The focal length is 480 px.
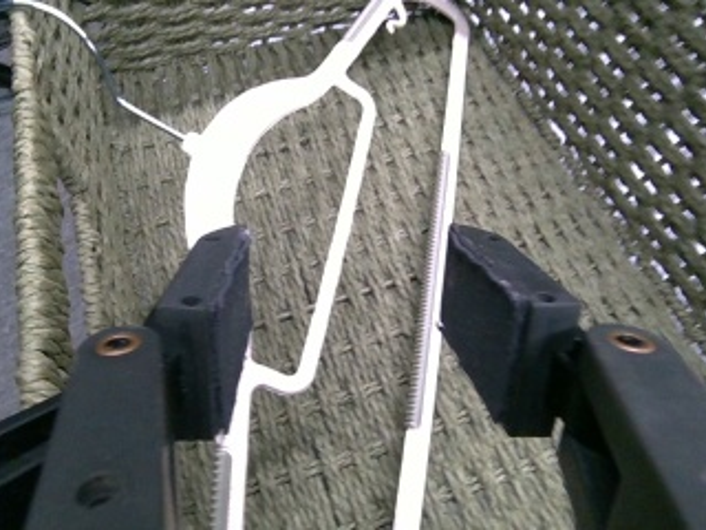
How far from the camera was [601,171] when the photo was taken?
0.268 m

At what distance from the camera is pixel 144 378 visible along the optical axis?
0.064 m

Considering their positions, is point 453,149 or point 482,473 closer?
point 482,473

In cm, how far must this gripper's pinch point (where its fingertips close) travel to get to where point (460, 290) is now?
2.8

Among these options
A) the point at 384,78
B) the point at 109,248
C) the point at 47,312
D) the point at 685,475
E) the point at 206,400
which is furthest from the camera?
the point at 384,78

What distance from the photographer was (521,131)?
29.5cm

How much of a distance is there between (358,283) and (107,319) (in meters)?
0.119

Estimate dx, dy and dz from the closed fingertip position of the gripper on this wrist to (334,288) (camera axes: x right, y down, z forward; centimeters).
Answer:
(-0.6, 1.6, 12.9)

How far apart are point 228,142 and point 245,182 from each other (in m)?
0.078

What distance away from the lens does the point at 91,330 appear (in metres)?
0.152

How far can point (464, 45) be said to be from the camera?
321 millimetres

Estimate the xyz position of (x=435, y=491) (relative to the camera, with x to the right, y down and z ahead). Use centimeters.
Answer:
(3.4, 9.3, 19.9)

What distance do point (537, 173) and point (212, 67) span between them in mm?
208

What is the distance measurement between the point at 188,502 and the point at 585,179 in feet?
0.849

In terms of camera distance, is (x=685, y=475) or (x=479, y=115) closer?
(x=685, y=475)

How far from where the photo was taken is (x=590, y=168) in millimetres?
273

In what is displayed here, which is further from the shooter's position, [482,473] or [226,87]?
[226,87]

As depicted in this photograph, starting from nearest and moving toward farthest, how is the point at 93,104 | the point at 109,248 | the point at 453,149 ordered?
the point at 109,248 < the point at 93,104 < the point at 453,149

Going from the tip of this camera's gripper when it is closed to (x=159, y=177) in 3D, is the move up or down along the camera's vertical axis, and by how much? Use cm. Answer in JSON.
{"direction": "up", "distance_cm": 4.4}

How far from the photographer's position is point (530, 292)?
0.083 meters

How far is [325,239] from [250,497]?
4.94 inches

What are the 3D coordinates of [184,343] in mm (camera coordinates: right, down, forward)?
(-28, 13, 77)

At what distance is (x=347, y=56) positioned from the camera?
253 mm

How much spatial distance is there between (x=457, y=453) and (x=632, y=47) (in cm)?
20.2

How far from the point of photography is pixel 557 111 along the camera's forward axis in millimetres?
284

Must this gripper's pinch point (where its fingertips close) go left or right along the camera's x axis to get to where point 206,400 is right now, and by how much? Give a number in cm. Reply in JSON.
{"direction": "left", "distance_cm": 2.2}

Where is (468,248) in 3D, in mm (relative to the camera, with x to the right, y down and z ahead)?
(24, -3, 101)
